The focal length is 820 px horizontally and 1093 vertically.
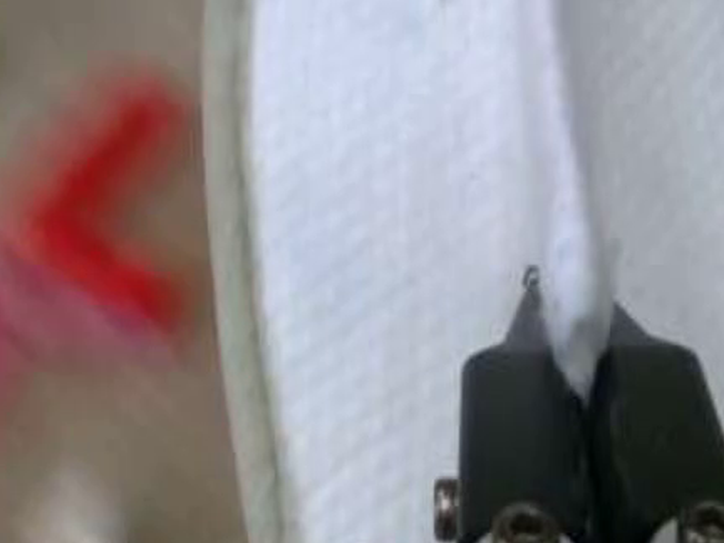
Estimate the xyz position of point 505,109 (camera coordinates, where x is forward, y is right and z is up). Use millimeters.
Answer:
(159, 29, 24)

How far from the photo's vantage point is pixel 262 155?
17.6 cm

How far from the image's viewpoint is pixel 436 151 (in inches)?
6.44

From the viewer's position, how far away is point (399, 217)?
16.3cm

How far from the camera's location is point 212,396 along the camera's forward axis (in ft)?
1.182

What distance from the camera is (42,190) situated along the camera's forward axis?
1.454ft

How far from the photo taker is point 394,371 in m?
0.155

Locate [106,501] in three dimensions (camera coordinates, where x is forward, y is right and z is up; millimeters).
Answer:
(352, -105, -73)

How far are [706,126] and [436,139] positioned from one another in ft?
0.188

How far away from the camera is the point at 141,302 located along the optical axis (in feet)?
1.251

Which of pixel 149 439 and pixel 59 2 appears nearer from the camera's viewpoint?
pixel 149 439

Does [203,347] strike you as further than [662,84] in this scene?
Yes

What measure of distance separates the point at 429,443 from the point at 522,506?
0.190 ft

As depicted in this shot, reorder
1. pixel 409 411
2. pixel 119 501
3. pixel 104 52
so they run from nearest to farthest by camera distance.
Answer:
pixel 409 411, pixel 119 501, pixel 104 52

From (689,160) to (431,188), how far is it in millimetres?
54

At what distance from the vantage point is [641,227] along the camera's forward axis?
0.155m

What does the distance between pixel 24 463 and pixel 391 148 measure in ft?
0.919

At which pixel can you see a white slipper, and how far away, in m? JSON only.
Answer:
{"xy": [525, 62], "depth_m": 0.152}
